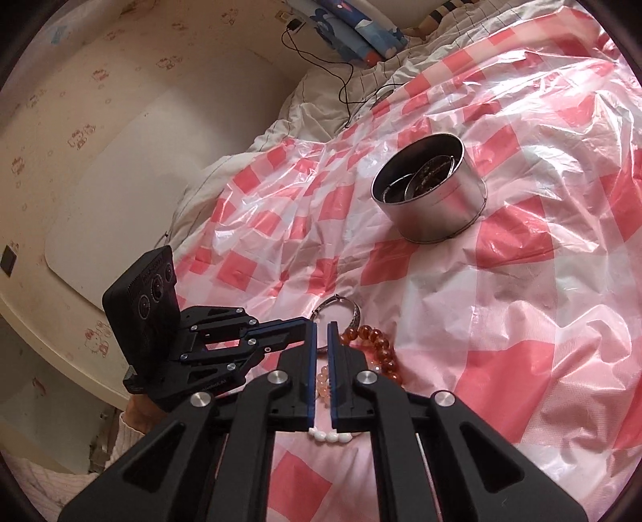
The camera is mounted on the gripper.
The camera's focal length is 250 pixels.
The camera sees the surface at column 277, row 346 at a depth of 18.4 cm.
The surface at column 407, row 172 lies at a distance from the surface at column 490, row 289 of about 15.0 cm.
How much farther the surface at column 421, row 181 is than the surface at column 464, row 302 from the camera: 7.6 cm.
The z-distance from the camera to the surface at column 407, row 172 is 22.7 cm.
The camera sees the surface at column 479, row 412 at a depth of 8.7 cm.
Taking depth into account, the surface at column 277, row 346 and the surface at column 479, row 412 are 14.8 cm apart.
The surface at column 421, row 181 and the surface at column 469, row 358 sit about 16.7 cm from each other.
